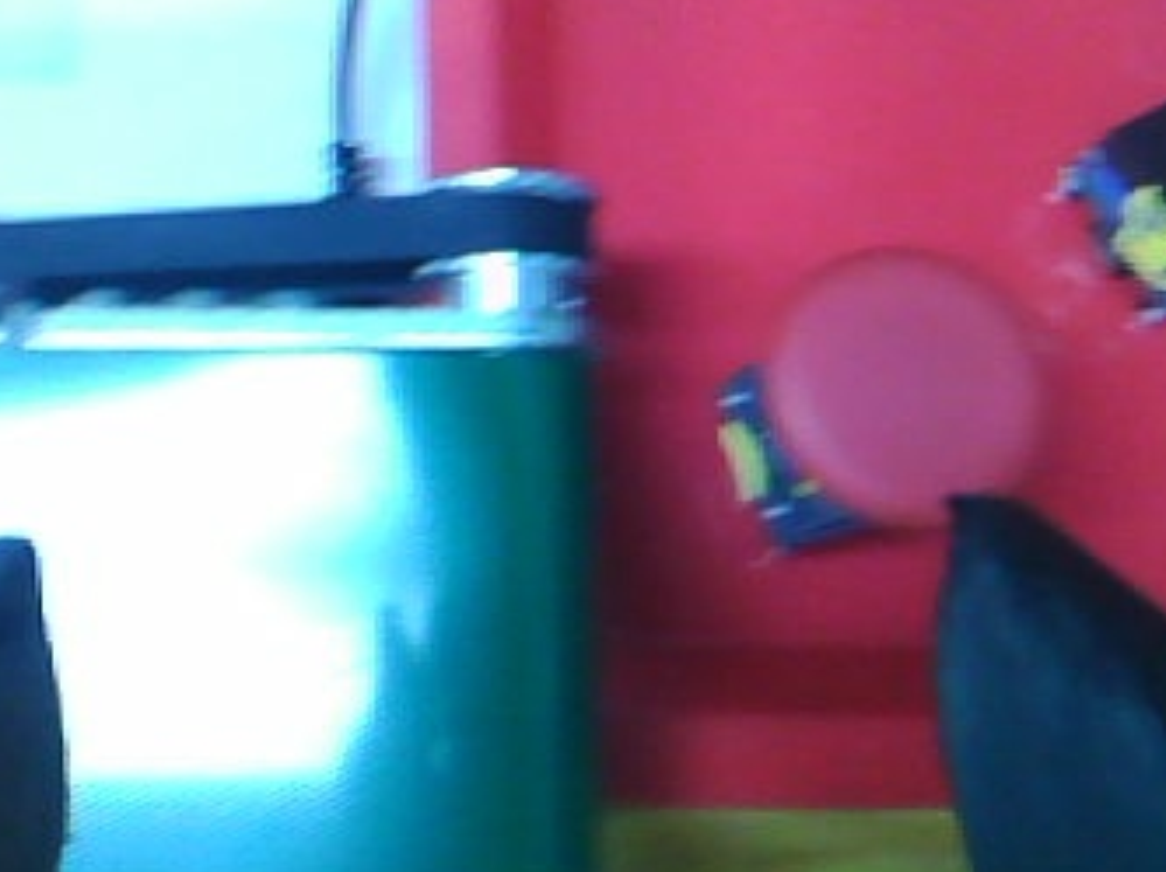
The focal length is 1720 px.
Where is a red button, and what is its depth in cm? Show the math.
Pixel: (898, 376)
Edge pixels: (785, 441), (1025, 326)
Size in the image = sqrt((1025 - 785)^2 + (441 - 326)^2) = 266 px
Real size: about 3.6 cm
Depth = focal length * real size / size in the image = 1720 * 3.6 / 266 = 23.3 cm
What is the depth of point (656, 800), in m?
0.27
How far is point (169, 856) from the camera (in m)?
0.23
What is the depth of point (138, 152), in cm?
33.2
